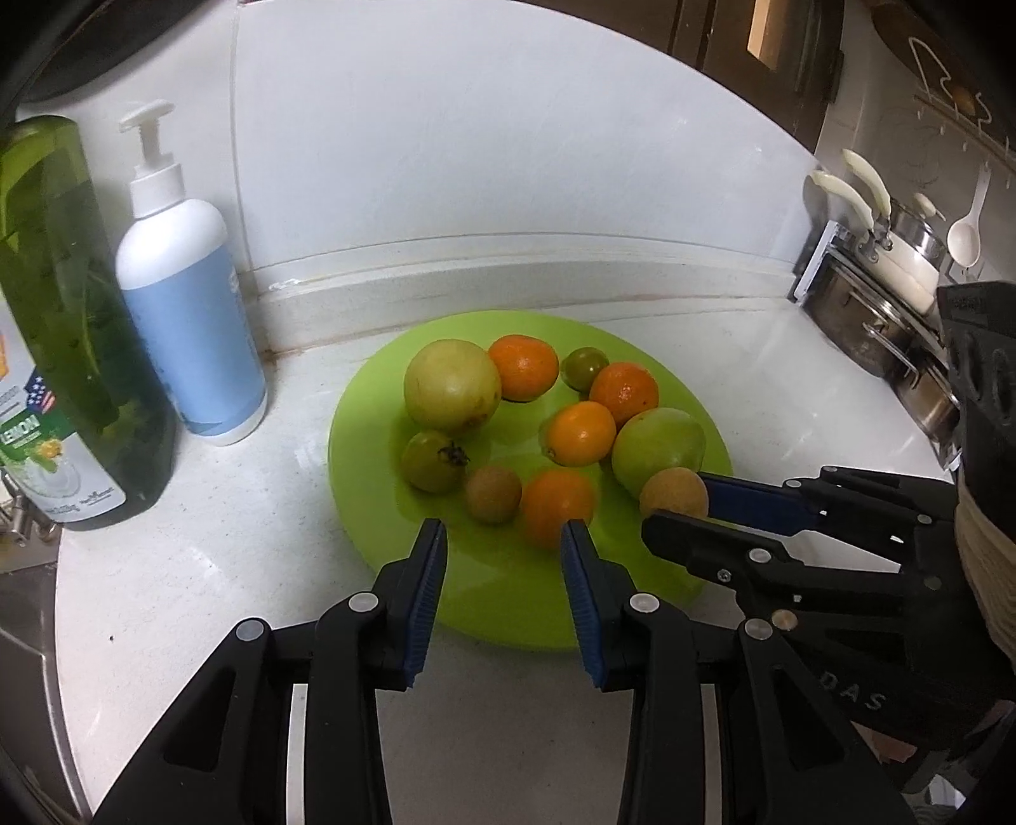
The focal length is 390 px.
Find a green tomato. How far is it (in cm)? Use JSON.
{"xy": [432, 465], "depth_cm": 16.4}
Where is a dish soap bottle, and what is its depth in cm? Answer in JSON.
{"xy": [188, 293], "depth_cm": 11.8}
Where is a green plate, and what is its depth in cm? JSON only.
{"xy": [502, 594], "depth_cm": 14.5}
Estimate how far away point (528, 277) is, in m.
0.293
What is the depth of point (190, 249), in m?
0.109
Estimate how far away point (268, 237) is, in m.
0.194
